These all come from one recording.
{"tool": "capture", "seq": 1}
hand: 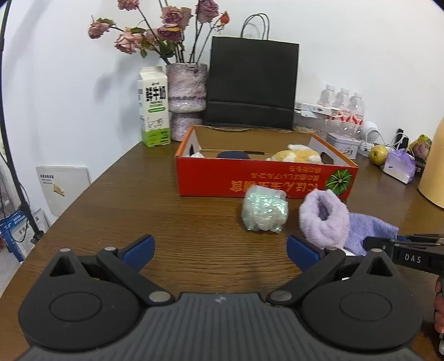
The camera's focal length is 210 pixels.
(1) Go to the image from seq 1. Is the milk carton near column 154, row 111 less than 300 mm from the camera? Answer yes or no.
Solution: no
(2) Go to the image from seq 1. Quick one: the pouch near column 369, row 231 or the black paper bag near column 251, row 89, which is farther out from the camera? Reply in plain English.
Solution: The black paper bag is the farther one.
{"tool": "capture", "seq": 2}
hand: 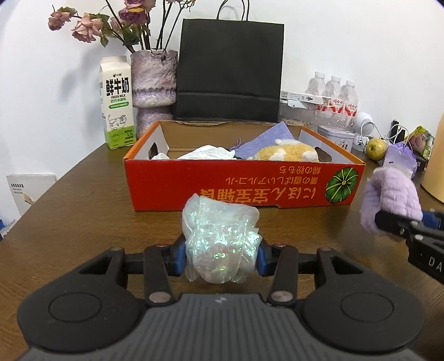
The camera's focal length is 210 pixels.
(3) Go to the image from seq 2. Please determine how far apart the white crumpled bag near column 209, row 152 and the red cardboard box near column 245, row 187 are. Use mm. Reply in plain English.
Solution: Best guess: 106 mm.
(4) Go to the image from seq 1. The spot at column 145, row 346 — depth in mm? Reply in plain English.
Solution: Approximately 37 mm.
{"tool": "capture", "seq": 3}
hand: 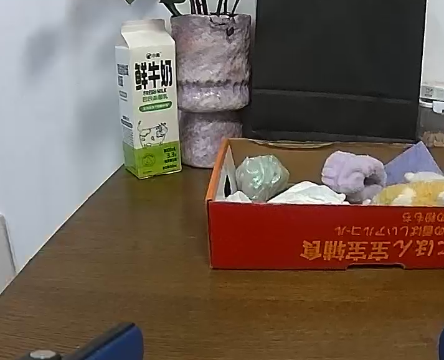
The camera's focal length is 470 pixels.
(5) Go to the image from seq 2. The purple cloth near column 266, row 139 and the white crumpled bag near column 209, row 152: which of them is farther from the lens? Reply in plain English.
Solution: The purple cloth, I'd say.
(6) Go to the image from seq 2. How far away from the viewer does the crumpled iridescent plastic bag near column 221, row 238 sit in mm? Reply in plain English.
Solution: Depth: 122 mm.
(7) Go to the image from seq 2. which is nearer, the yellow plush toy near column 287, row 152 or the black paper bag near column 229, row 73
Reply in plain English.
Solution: The yellow plush toy is the nearer one.
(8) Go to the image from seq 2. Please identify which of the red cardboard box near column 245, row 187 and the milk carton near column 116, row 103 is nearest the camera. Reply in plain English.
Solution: I'd say the red cardboard box.
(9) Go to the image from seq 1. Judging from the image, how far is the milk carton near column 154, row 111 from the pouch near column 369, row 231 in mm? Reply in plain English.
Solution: I'd say 559 mm.
